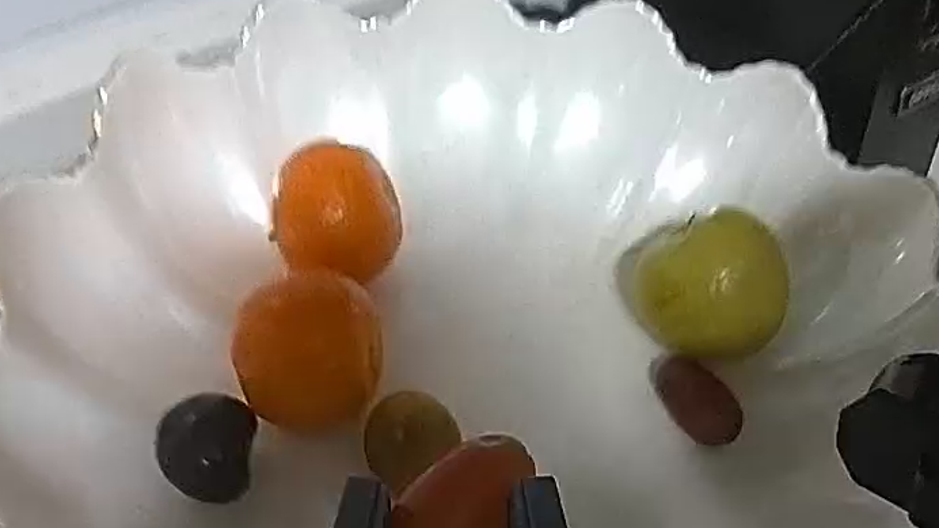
(1) can you tell me if the bowl seen at (848, 205) is down or up from the yellow-green grape seen at (409, 430) in the picture?
Solution: up
(2) To place the green fruit seen at (710, 277) at the dark grape seen at (204, 447), which direction across the image would it travel, left or right?
Solution: left
(3) Pretend the robot grabs the small red grape seen at (700, 401) and brings it to the bowl seen at (848, 205). Does the gripper carry it left or right in the frame?
Solution: right
(4) For the red tomato seen at (459, 513) to reach the bowl seen at (848, 205), which depth direction relative to the camera is needed: farther or closer?
Solution: farther
(5) Does the green fruit seen at (710, 277) come in wider than 10 cm?
Solution: No
